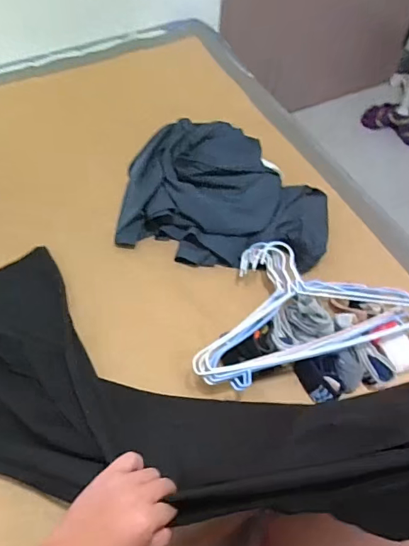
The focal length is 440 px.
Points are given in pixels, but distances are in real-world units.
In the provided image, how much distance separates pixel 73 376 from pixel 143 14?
126.4cm

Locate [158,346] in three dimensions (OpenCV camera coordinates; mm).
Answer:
(-77, 125, 737)

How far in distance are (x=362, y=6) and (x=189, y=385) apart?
57.68 inches

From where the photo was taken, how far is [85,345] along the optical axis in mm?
706

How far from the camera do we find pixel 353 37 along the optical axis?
161.9 centimetres

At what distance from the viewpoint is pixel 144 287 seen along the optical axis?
79.8cm

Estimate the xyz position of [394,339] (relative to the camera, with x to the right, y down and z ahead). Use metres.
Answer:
(0.313, 0.112, 0.728)

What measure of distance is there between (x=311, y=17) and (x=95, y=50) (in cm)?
77.9

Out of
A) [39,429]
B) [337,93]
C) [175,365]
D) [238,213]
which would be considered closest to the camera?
[39,429]

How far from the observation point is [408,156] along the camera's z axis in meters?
1.658

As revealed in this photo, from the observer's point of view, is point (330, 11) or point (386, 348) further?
point (330, 11)

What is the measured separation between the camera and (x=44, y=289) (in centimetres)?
77.4

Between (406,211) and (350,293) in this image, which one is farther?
(406,211)

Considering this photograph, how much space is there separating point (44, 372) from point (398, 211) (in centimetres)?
146.9

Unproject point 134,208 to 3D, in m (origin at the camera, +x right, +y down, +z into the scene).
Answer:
(-0.133, -0.121, 0.859)

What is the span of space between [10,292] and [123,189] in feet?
0.979

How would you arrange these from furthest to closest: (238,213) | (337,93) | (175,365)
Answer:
1. (337,93)
2. (238,213)
3. (175,365)

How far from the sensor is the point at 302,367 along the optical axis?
2.311 ft

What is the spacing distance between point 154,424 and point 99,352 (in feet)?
0.510

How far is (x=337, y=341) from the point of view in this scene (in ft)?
2.328

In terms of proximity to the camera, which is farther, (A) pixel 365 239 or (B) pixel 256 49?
(B) pixel 256 49

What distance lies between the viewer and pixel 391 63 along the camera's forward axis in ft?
5.620

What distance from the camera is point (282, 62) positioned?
1.608m
